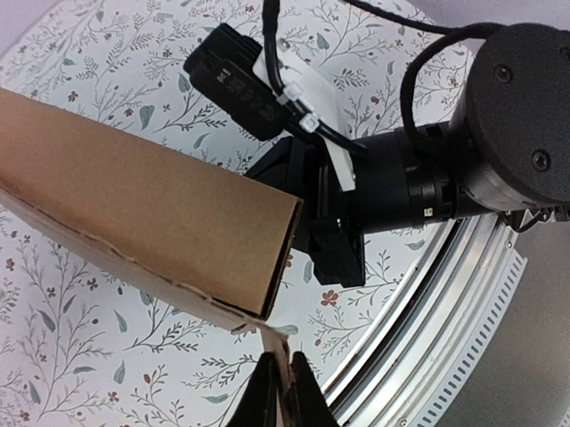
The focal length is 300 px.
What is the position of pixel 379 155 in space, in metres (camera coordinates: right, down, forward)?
(0.051, -0.028, 0.151)

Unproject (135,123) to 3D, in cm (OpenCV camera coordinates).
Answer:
(-17.5, -10.3, 32.5)

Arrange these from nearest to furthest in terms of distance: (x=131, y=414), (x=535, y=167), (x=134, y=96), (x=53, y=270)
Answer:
(x=535, y=167)
(x=131, y=414)
(x=53, y=270)
(x=134, y=96)

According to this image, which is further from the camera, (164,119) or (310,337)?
(164,119)

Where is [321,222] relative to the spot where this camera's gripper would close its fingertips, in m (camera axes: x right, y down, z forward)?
(0.017, -0.046, 0.043)

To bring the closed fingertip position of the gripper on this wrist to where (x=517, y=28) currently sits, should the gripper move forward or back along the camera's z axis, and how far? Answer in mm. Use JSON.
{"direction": "back", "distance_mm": 25}

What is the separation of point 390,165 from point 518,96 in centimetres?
8.2

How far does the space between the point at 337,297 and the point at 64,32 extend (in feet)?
1.825

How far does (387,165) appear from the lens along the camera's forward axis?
0.148 m

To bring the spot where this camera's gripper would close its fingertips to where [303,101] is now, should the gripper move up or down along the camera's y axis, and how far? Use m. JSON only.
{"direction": "up", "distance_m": 0.097}

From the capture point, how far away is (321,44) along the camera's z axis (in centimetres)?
37.2

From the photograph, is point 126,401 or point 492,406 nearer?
point 126,401

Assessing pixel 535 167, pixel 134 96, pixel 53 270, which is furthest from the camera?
pixel 134 96

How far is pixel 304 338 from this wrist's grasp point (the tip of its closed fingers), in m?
0.223

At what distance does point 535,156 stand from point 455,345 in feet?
1.096

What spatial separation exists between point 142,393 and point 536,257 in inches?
22.11

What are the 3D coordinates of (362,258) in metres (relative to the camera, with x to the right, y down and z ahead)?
(0.047, 0.029, 0.171)

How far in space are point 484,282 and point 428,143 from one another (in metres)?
0.299

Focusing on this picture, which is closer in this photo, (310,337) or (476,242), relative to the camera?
(310,337)

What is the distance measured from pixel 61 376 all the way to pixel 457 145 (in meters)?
0.429

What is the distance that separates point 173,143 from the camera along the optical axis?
32.4 centimetres

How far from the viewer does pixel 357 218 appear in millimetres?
158

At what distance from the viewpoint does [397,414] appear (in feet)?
0.940

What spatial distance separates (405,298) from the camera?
31.9 cm

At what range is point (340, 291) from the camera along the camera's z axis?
0.311 metres

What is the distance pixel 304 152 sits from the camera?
16.7cm

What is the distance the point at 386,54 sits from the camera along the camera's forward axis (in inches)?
15.03
